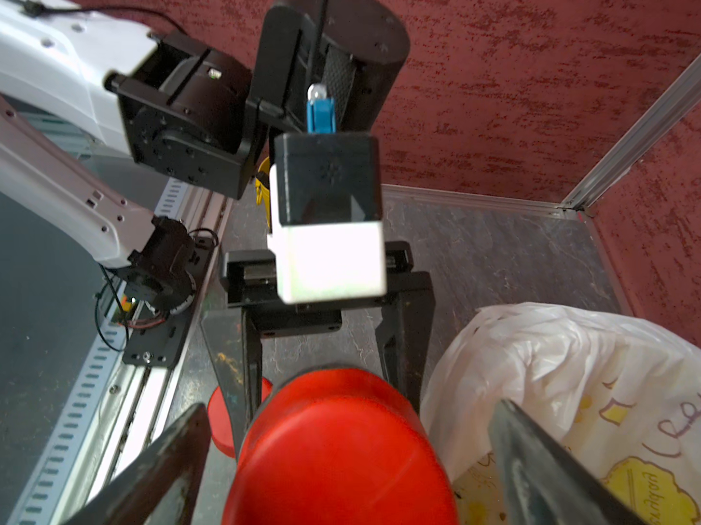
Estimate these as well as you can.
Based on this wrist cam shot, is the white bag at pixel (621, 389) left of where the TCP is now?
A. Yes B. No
B. No

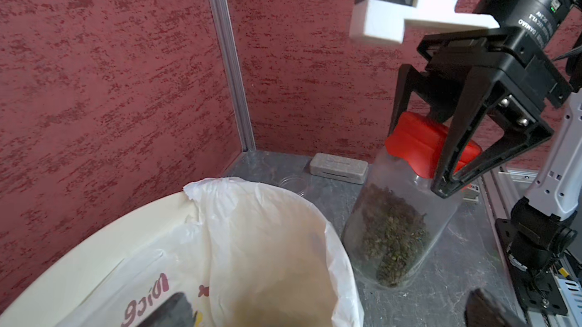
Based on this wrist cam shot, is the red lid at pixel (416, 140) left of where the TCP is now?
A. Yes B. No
B. No

